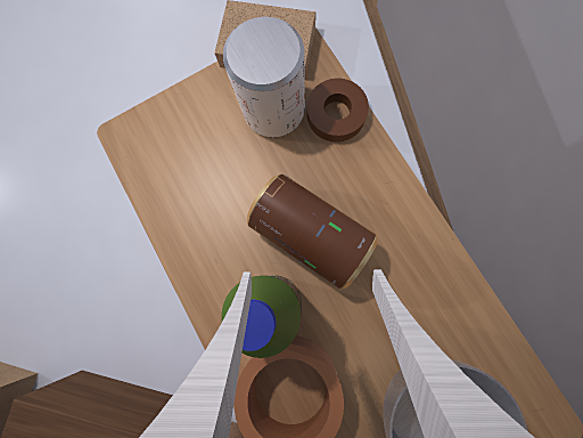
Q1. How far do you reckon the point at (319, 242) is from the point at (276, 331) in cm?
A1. 10.7

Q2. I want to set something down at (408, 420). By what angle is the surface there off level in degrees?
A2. 0

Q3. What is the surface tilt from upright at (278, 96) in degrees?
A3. 0

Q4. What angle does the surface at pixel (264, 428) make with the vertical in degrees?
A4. 0

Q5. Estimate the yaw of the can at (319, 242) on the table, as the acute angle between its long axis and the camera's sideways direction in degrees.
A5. 34

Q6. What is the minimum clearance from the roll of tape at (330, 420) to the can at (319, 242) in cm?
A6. 6.3

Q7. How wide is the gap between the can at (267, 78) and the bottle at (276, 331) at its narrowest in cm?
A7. 16.0

